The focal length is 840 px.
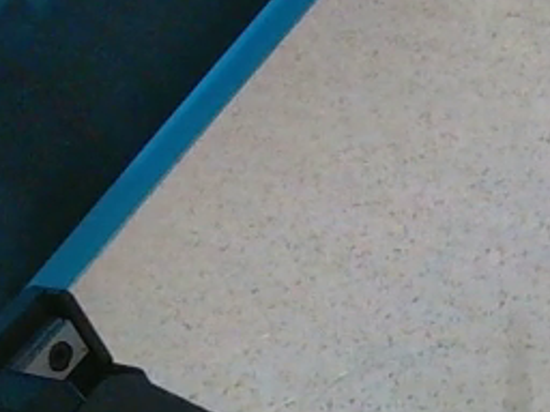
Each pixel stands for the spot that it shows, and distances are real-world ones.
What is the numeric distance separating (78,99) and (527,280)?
45.8 centimetres

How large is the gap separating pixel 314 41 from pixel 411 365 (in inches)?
14.03

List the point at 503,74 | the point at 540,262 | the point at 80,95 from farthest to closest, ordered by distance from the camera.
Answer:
the point at 80,95 > the point at 503,74 > the point at 540,262

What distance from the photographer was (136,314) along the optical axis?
62.3cm

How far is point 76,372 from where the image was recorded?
0.558 ft

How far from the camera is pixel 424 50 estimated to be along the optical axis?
621mm

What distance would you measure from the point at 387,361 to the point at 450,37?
26.8cm

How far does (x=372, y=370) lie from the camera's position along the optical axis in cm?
46.3

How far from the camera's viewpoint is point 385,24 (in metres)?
0.674

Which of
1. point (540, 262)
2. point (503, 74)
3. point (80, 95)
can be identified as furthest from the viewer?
point (80, 95)

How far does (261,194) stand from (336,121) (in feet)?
0.257

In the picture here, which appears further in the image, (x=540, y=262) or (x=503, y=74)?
(x=503, y=74)

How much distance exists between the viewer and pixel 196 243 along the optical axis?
636 millimetres

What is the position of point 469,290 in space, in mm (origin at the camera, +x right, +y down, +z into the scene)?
(107, 47, 458)

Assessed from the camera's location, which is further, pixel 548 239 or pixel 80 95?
pixel 80 95

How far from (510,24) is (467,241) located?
0.187 m

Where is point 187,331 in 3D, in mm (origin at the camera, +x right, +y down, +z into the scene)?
(-58, 85, 576)

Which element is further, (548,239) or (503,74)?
(503,74)

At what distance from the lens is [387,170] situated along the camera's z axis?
1.837 feet

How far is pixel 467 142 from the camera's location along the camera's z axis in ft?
1.743

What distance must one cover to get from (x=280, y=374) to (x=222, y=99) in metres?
0.339

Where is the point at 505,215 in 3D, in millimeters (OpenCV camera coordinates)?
(133, 6, 476)

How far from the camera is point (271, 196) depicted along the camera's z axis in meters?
0.618
